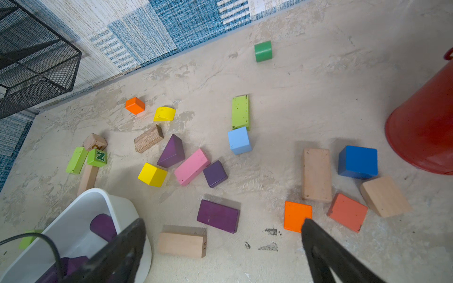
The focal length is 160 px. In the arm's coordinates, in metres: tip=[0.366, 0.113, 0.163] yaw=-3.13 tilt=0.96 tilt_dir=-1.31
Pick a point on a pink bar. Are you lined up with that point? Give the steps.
Pink bar: pixel (197, 162)
Going straight down, the gripper lands at: (260, 227)
Gap right in the picture ≈ -0.097 m
Gap up in the picture ≈ 0.092 m
Picture right, in the arm's axes = (cos(yaw), sin(yaw)) = (cos(-3.13), sin(-3.13)) = (-1.000, -0.012)
Picture up, in the arm's axes = (-sin(yaw), cos(yaw)) = (0.012, -1.000)
Move = gap right * picture right + gap up * picture up = -0.097 * (-1.000, -0.012) + 0.092 * (0.012, -1.000) = (0.098, -0.091) m
Goal = tip + move = (0.366, 0.113) + (0.098, -0.091) = (0.464, 0.022) m
Length of the move = sqrt(0.098^2 + (-0.091)^2) = 0.134 m
Lined up (within 0.02 m)? 0.134 >= 0.02, so no
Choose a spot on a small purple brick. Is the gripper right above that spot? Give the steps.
Small purple brick: pixel (217, 215)
Going straight down, the gripper lands at: (260, 227)
Gap right in the picture ≈ -0.058 m
Gap up in the picture ≈ 0.014 m
Picture right, in the arm's axes = (cos(yaw), sin(yaw)) = (cos(-3.13), sin(-3.13)) = (-1.000, -0.012)
Picture up, in the arm's axes = (-sin(yaw), cos(yaw)) = (0.012, -1.000)
Move = gap right * picture right + gap up * picture up = -0.058 * (-1.000, -0.012) + 0.014 * (0.012, -1.000) = (0.058, -0.013) m
Goal = tip + move = (0.366, 0.113) + (0.058, -0.013) = (0.424, 0.100) m
Length of the move = sqrt(0.058^2 + (-0.013)^2) = 0.059 m
Lined up (within 0.02 m)? 0.059 >= 0.02, so no
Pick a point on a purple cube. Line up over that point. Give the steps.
Purple cube: pixel (216, 176)
Going straight down, the gripper lands at: (260, 227)
Gap right in the picture ≈ -0.061 m
Gap up in the picture ≈ 0.068 m
Picture right, in the arm's axes = (cos(yaw), sin(yaw)) = (cos(-3.13), sin(-3.13)) = (-1.000, -0.012)
Picture up, in the arm's axes = (-sin(yaw), cos(yaw)) = (0.012, -1.000)
Move = gap right * picture right + gap up * picture up = -0.061 * (-1.000, -0.012) + 0.068 * (0.012, -1.000) = (0.062, -0.067) m
Goal = tip + move = (0.366, 0.113) + (0.062, -0.067) = (0.428, 0.046) m
Length of the move = sqrt(0.062^2 + (-0.067)^2) = 0.091 m
Lined up before the move (within 0.02 m)? 0.091 >= 0.02, so no
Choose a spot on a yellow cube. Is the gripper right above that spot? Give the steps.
Yellow cube: pixel (153, 175)
Going straight down, the gripper lands at: (260, 227)
Gap right in the picture ≈ -0.172 m
Gap up in the picture ≈ 0.073 m
Picture right, in the arm's axes = (cos(yaw), sin(yaw)) = (cos(-3.13), sin(-3.13)) = (-1.000, -0.012)
Picture up, in the arm's axes = (-sin(yaw), cos(yaw)) = (0.012, -1.000)
Move = gap right * picture right + gap up * picture up = -0.172 * (-1.000, -0.012) + 0.073 * (0.012, -1.000) = (0.173, -0.071) m
Goal = tip + move = (0.366, 0.113) + (0.173, -0.071) = (0.539, 0.042) m
Length of the move = sqrt(0.173^2 + (-0.071)^2) = 0.187 m
Lined up (within 0.02 m)? 0.187 >= 0.02, so no
